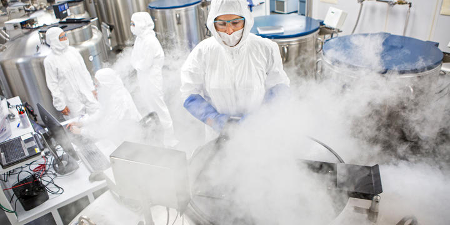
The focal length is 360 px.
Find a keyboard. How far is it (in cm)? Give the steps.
Position in the image: (90, 154)
Edges: (74, 135), (104, 170)
Size in pixels = √((104 − 74)² + (170 − 135)²) = 46 px
Physical size ≈ 36.1 cm
Depth = focal length × physical size ÷ size in pixels = 360 × 36.1 ÷ 46 = 282.5 cm
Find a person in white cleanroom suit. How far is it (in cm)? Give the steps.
Position in the image: (150, 72)
Edges: (138, 13), (168, 145)
Size in pixels = √((168 − 138)² + (145 − 13)²) = 135 px
Physical size ≈ 155.3 cm
Depth = focal length × physical size ÷ size in pixels = 360 × 155.3 ÷ 135 = 414.1 cm
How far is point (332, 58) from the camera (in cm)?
261.1
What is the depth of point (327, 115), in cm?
243.0
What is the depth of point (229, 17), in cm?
216.1
